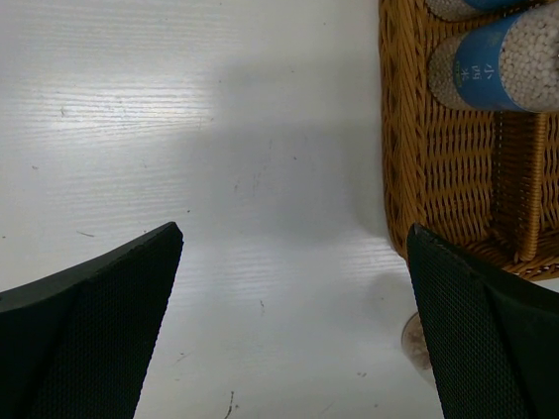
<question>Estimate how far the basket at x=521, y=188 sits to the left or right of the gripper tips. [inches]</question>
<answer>That's 6.8 inches to the right.</answer>
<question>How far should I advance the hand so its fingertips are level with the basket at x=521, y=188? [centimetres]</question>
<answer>Looks like 10.8 centimetres.</answer>
